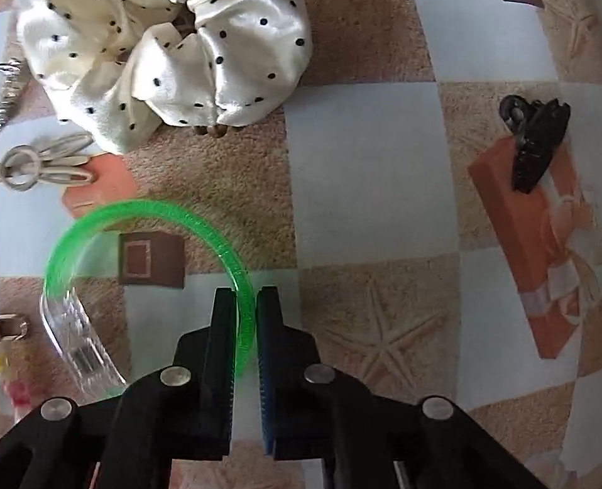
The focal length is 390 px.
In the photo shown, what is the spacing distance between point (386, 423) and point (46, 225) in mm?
136

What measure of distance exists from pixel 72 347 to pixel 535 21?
246 mm

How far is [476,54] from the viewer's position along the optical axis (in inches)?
5.37

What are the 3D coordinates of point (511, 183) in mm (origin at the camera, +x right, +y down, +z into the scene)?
(86, -22, 138)

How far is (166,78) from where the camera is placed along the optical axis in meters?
0.09

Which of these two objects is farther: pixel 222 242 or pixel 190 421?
pixel 222 242

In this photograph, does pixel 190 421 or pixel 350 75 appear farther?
pixel 350 75

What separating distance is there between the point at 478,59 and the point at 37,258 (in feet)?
0.65

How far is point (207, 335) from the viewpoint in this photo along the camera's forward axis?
93 mm

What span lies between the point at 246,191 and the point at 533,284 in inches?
4.80

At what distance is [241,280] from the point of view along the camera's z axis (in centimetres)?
12.9

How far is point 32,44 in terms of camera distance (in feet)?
0.29

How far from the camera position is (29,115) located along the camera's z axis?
0.13 meters

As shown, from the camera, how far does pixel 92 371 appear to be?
12.9 centimetres

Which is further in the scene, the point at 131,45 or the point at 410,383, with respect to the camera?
the point at 410,383

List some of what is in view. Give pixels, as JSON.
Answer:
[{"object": "green bangle", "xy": [152, 208]}]

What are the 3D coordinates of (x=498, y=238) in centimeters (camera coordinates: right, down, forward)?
(7.8, -0.1, 13.9)

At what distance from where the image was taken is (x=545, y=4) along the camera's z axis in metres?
0.14
